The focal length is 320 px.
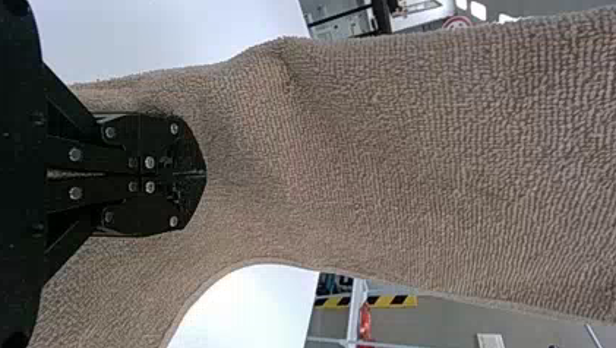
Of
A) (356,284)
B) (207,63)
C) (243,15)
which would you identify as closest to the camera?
(207,63)

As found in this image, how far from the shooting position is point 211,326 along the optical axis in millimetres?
259

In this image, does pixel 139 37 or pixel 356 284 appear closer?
pixel 139 37

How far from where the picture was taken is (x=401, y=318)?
2.03m

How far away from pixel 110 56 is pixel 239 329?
9.67 inches

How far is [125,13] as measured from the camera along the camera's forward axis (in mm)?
228

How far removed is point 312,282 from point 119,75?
36.1cm

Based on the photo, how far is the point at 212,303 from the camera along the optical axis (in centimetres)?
26.5

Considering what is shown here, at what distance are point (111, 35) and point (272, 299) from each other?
0.29 metres

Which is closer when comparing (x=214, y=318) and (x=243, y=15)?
(x=214, y=318)

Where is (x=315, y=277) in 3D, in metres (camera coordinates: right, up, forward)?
(0.011, -0.154, 0.474)

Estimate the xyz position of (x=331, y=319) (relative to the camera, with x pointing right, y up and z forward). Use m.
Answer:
(0.160, -0.993, 2.160)

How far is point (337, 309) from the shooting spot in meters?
2.21

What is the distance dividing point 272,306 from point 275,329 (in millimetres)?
25

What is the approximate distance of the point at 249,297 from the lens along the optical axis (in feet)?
1.03

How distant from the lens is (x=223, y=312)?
0.27 m

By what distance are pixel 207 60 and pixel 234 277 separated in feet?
0.69

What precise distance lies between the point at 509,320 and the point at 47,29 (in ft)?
7.44

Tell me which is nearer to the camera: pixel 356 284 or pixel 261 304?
pixel 261 304

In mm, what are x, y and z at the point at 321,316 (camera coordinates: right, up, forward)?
(92, -990, 2201)

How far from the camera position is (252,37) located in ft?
1.35

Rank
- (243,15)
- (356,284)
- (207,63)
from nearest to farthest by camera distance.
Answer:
1. (207,63)
2. (243,15)
3. (356,284)

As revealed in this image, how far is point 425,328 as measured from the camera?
1.92 meters
